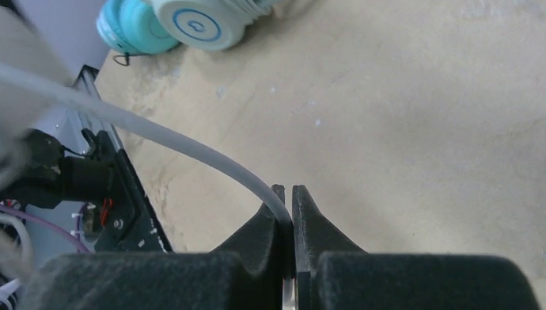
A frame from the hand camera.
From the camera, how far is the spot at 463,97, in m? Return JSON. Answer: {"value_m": 0.237}
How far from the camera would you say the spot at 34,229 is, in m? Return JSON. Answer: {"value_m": 0.705}
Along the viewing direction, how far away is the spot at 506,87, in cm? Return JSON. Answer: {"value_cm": 22.0}
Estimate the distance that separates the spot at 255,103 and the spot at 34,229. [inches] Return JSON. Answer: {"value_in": 23.6}
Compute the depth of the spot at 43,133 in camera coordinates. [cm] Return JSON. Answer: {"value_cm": 45.2}
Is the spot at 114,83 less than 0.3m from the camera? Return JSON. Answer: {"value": false}
